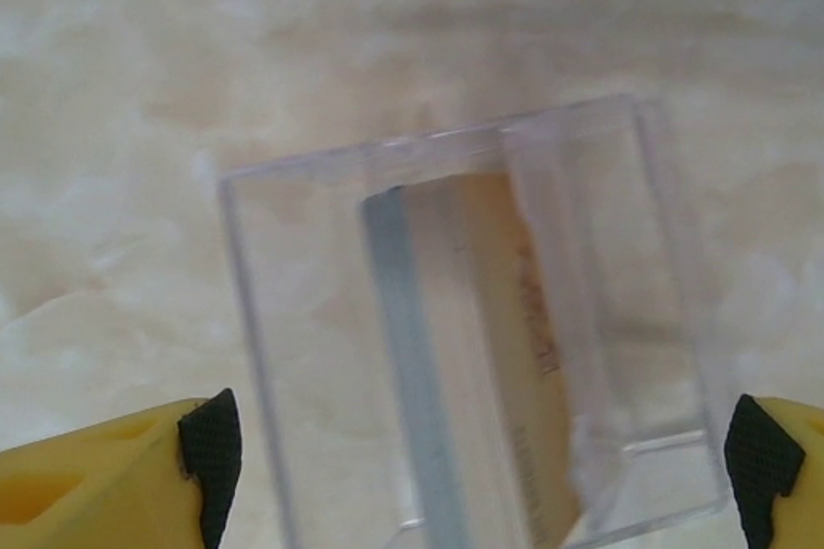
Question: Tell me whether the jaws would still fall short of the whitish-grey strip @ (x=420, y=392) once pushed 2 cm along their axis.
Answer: yes

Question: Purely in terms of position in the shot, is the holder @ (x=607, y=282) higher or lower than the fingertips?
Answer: higher

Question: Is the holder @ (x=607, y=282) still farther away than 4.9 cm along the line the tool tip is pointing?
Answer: yes

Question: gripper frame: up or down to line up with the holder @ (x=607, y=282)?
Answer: down

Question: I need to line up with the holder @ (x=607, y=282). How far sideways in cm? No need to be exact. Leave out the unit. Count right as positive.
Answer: +4

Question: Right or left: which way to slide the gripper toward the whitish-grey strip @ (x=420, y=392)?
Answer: left

